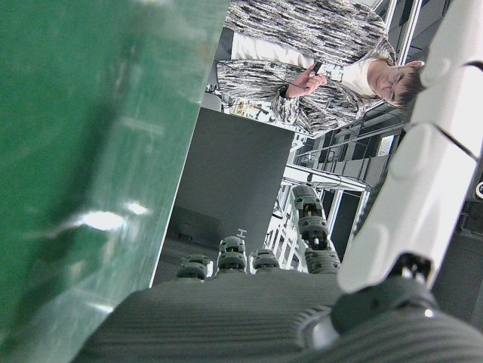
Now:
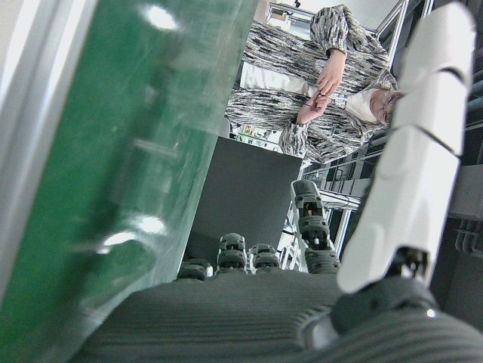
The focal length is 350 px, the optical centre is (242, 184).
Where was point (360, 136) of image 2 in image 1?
[356, 111]
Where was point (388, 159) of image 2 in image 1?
moved
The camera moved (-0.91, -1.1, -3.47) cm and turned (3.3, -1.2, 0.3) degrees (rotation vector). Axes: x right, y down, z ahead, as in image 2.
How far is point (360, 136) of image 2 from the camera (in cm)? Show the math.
Same point in image 1: (356, 111)
Lens distortion: small
Without the rotation = (356, 111) rotated by (-3.3, 1.2, -0.3) degrees = (363, 131)
Shift in y = 131 − 136 = -5 px, too small to triangulate
Depth ≈ 139.4 cm
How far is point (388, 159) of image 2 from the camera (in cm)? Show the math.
Same point in image 1: it moved, so can't triangulate
Depth ≈ 8.1 cm
